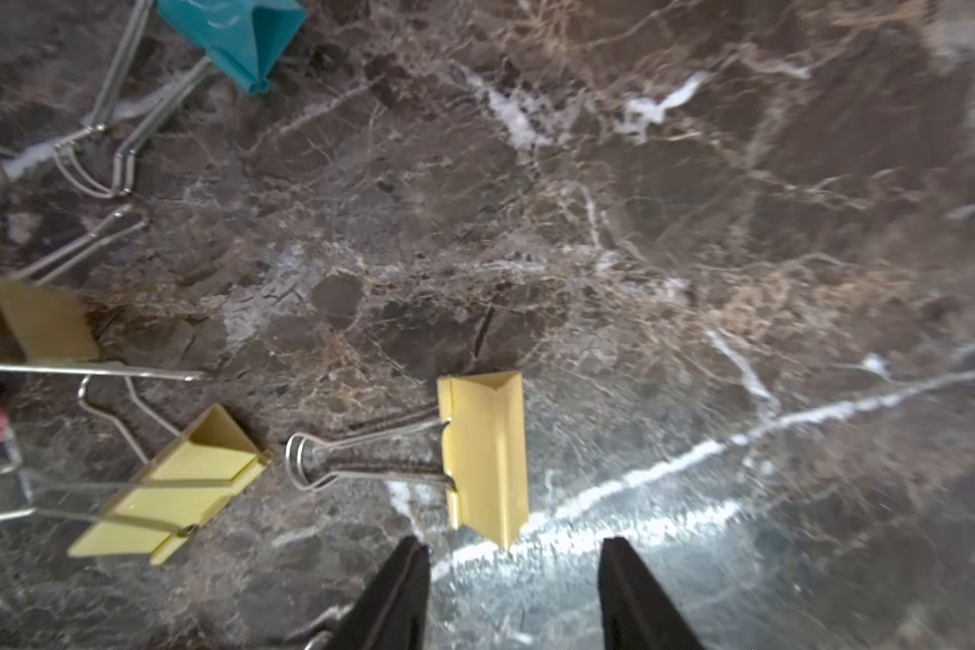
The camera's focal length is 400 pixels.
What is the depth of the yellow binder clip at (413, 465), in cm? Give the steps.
Real span ≈ 8.4 cm
Edge pixels: (289, 472), (525, 459)
Apparent span = √((525 − 289)² + (472 − 459)²) = 236 px
Distance = focal length × real span ÷ apparent span = 400 × 8.4 ÷ 236 = 14.2 cm
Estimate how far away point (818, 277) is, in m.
0.142
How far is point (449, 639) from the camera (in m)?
0.155
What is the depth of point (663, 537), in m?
0.154
